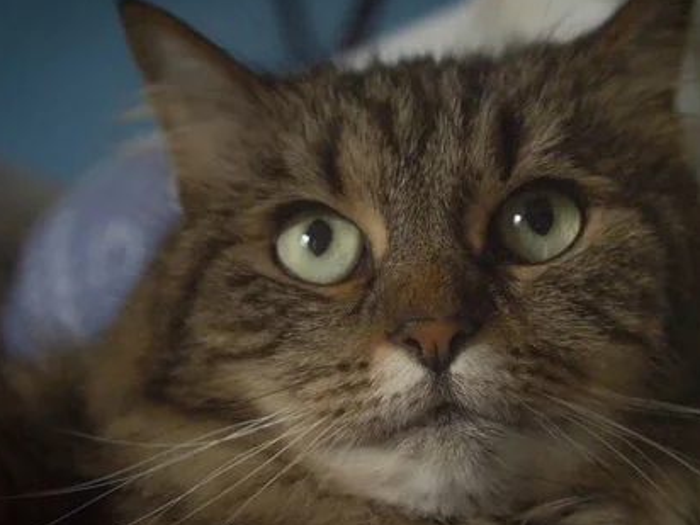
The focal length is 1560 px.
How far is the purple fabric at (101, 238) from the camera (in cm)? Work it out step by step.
Opposite edges: (155, 148), (21, 353)
Physical size: about 5.0 cm
Apparent size = sqrt((155 - 21)^2 + (353 - 148)^2) = 245 px
Distance from the camera = focal length * physical size / apparent size = 1560 * 5.0 / 245 = 31.8 cm
